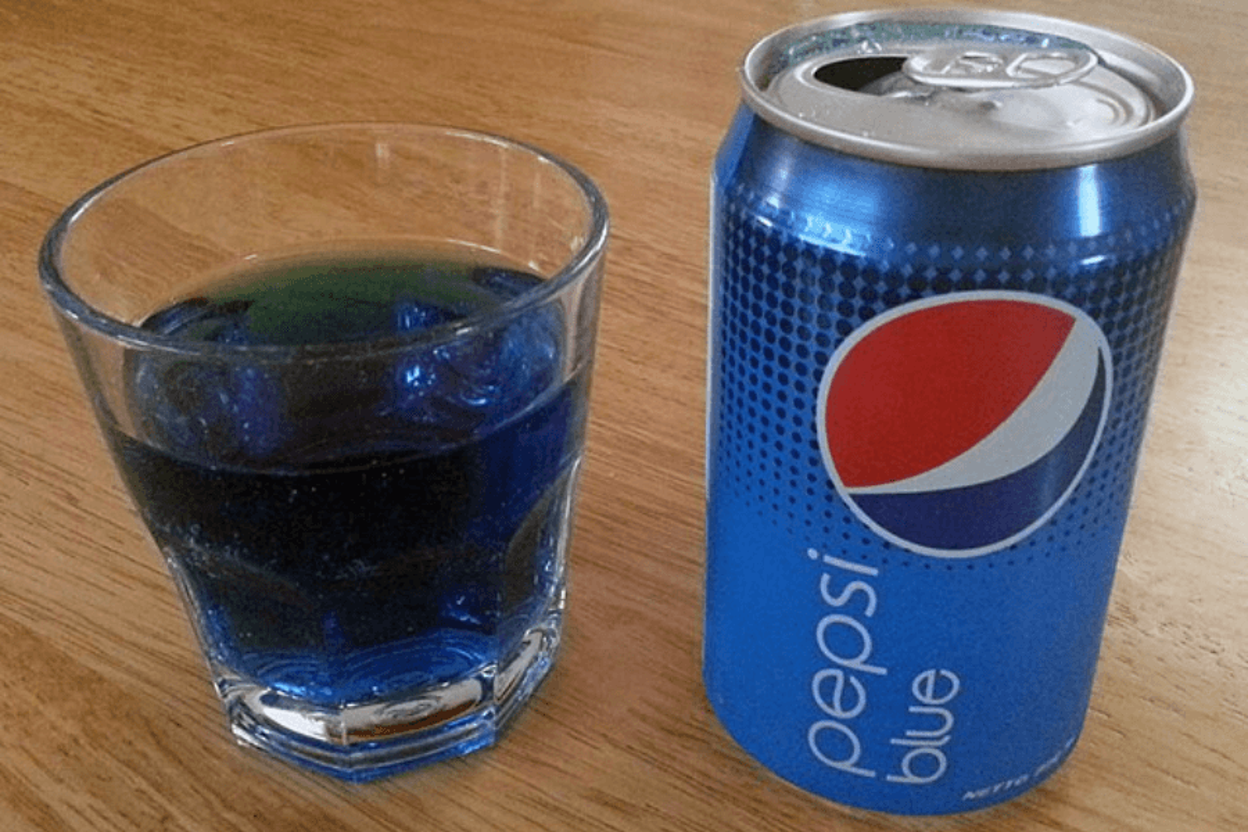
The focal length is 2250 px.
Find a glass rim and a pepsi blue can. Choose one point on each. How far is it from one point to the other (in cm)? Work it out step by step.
Glass rim: at (321, 350), depth ≈ 29.5 cm
Pepsi blue can: at (932, 388), depth ≈ 29.0 cm
Offset across the image ≈ 8.0 cm
Depth offset = 29.5 − 29.0 = 0.5 cm
Total distance = √(offset across the image² + depth offset²) = √(8.0² + 0.5²) = 8.0 cm
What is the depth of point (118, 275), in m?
0.344
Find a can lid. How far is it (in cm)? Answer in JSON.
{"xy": [965, 89], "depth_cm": 29.5}
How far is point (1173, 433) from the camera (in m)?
0.397
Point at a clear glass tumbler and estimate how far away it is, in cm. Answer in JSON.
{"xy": [350, 419], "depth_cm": 31.2}
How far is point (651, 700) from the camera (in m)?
0.343
